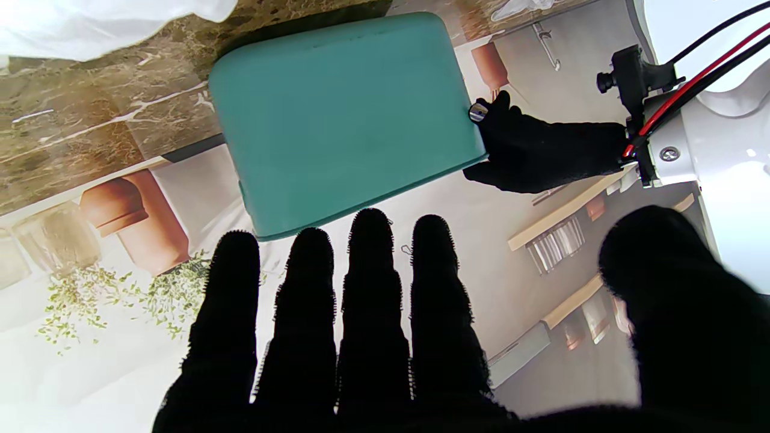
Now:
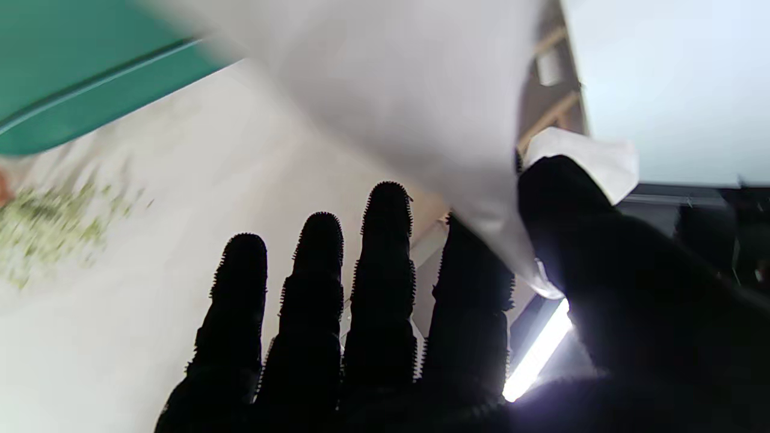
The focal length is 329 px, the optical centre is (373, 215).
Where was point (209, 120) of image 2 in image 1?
hidden
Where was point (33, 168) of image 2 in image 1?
[207, 237]
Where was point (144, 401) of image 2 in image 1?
out of view
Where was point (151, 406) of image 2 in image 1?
out of view
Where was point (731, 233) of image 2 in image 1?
out of view
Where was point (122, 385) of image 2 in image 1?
out of view
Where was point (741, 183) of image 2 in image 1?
out of view
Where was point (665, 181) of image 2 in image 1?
out of view
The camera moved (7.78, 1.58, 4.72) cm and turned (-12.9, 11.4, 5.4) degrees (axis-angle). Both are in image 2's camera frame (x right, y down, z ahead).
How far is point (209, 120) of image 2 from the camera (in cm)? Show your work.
Match in image 1: hidden, so can't triangulate
Depth by eye ≈ 54.7 cm
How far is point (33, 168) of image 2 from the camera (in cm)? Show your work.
Match in image 1: (207, 237)
Lens distortion: too large to triangulate
Depth by eye ≈ 43.4 cm
